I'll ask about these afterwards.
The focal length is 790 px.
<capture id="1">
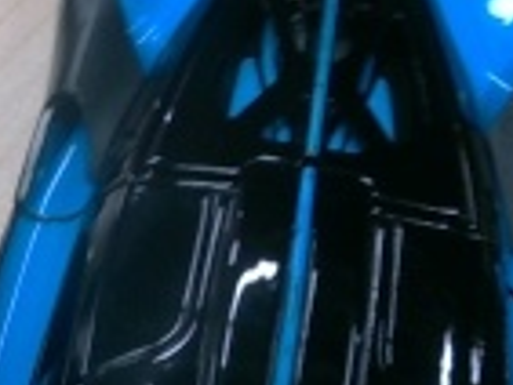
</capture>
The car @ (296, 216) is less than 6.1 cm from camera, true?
nope

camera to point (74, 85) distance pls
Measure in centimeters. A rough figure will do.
8 cm

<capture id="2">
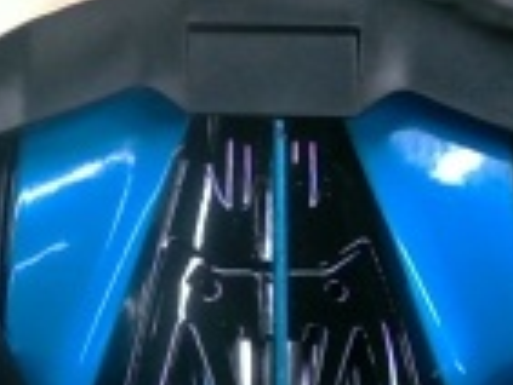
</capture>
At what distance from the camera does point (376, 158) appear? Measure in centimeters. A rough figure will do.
8 cm

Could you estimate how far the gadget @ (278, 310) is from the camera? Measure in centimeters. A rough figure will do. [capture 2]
8 cm

